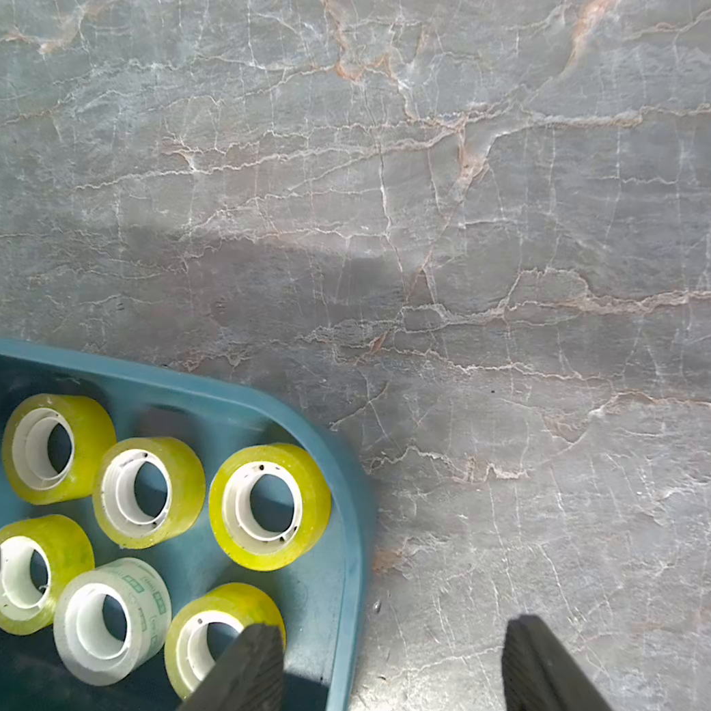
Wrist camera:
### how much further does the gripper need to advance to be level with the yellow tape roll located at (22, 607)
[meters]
0.084 m

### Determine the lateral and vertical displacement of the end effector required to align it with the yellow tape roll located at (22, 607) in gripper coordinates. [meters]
left by 0.171 m; down by 0.086 m

